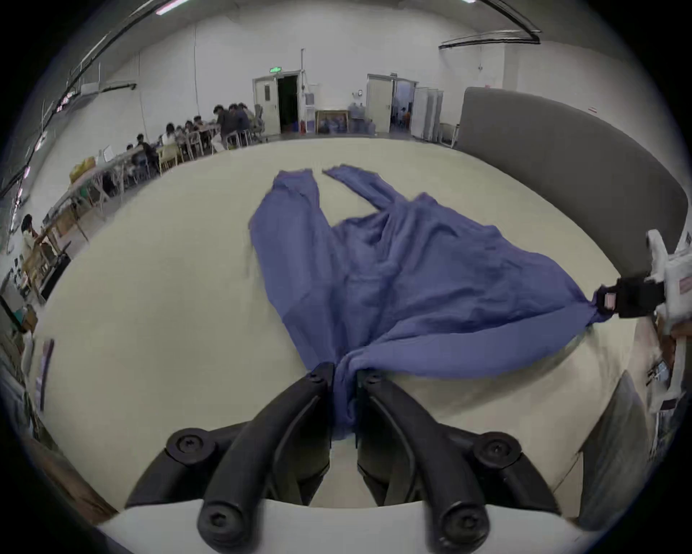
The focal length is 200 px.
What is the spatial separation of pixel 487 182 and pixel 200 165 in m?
1.293

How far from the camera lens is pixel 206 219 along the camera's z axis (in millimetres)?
326

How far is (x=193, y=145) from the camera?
3.377 metres

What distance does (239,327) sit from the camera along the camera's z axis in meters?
0.176

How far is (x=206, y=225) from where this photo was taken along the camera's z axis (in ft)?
1.012

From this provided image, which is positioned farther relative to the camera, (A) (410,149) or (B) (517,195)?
(A) (410,149)

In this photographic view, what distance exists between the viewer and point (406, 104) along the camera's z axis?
5639 millimetres

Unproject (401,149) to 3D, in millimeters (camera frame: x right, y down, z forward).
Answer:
(257, -597, 814)

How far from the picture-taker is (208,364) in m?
0.147

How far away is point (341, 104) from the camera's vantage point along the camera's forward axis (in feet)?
16.316

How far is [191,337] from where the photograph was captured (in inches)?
6.37

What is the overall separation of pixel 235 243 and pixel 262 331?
0.157m

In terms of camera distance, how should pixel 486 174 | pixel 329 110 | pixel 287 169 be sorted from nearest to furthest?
1. pixel 287 169
2. pixel 486 174
3. pixel 329 110

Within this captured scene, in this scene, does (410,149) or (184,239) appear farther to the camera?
(410,149)

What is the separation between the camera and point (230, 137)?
11.316 feet

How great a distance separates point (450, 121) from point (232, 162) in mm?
8354

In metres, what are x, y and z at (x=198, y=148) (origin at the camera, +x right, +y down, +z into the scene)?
(-3.591, -3.165, 3.464)

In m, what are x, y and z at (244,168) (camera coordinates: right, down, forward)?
(-0.345, -0.373, 0.580)

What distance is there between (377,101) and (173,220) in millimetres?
7472

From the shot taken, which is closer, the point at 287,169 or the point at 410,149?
the point at 287,169

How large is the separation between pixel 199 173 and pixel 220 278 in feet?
2.485

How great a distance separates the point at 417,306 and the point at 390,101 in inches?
306.57

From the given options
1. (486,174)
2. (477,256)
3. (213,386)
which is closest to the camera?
(213,386)
